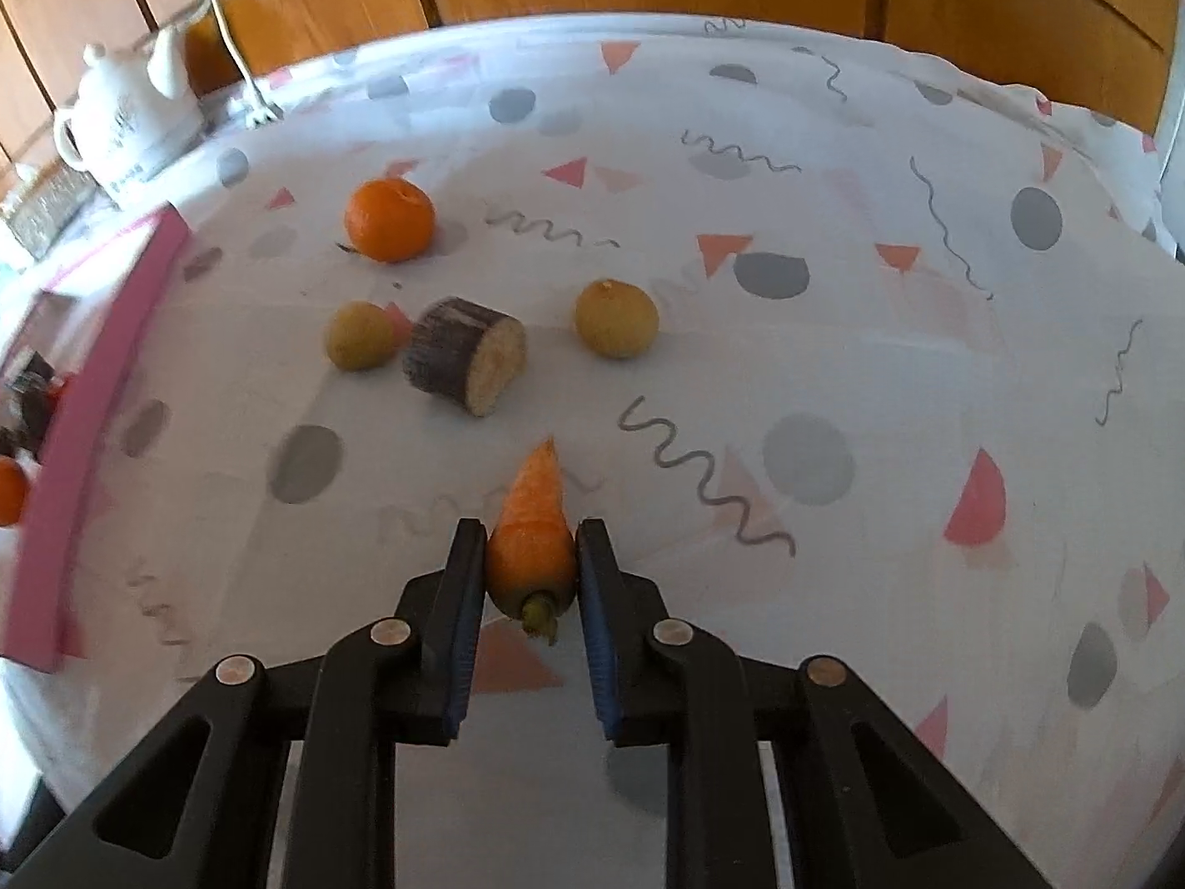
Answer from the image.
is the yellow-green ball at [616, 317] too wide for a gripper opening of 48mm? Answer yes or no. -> no
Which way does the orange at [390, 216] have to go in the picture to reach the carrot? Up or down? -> down
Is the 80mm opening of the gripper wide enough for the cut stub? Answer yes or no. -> yes
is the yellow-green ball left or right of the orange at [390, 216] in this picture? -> right
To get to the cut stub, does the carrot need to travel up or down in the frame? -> up
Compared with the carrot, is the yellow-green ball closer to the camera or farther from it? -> farther
